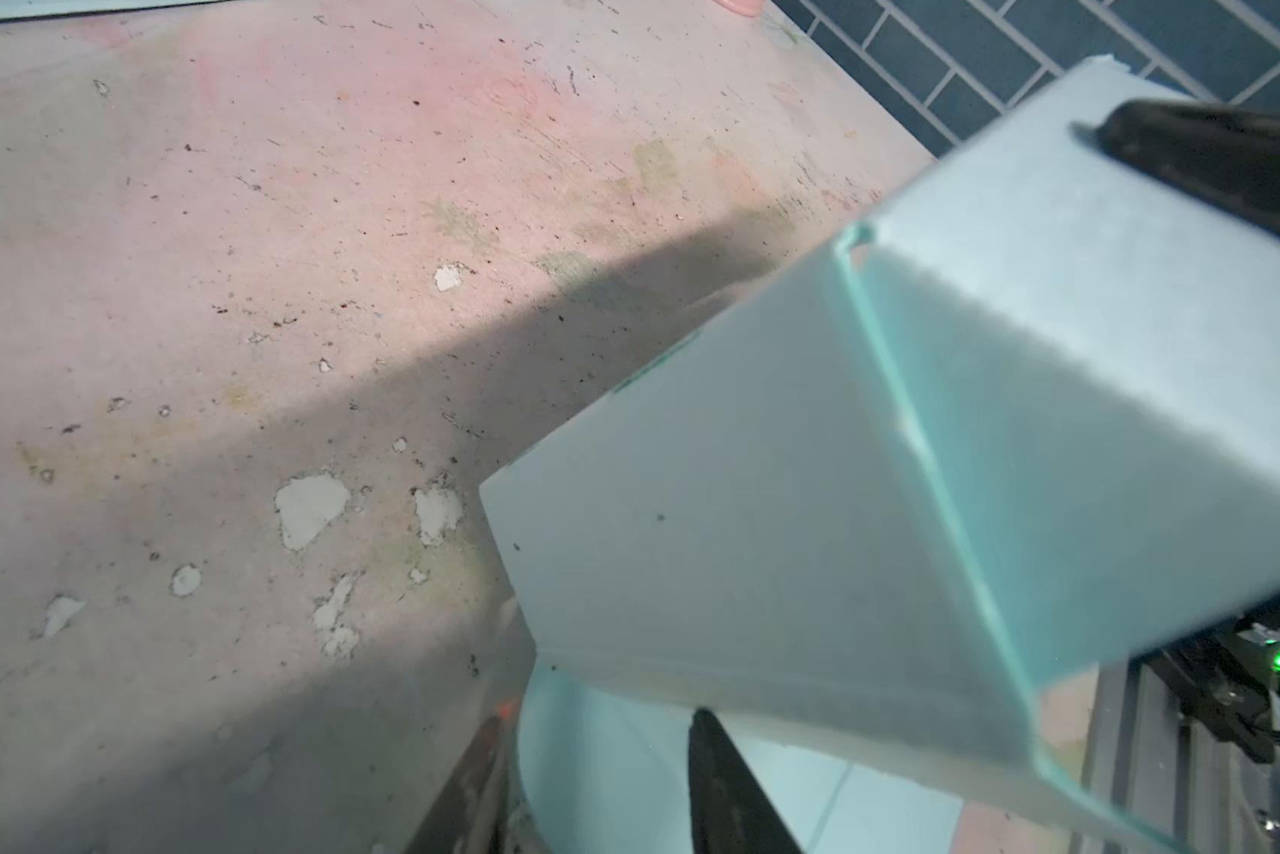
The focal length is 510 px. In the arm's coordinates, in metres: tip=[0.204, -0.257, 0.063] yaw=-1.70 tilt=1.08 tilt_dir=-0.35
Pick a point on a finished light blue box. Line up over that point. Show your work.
Finished light blue box: pixel (986, 454)
Where the gripper would land: (523, 754)
Error right in the image ~ 0.011 m
Error up in the image ~ 0.017 m
Image right, in the arm's axes = (cos(yaw), sin(yaw)) = (cos(-1.70), sin(-1.70)) = (-0.129, -0.992)
Image up, in the arm's axes = (-sin(yaw), cos(yaw)) = (0.992, -0.129)
Move = error right * image right + error up * image up = 0.011 * (-0.129, -0.992) + 0.017 * (0.992, -0.129) = (0.015, -0.013) m
Target = tip + move = (0.204, -0.257) + (0.015, -0.013) = (0.219, -0.270) m
Distance to move = sqrt(0.015**2 + (-0.013)**2) = 0.01985 m
Lined up before the move (within 0.02 m)? 0.01985 < 0.02, so yes
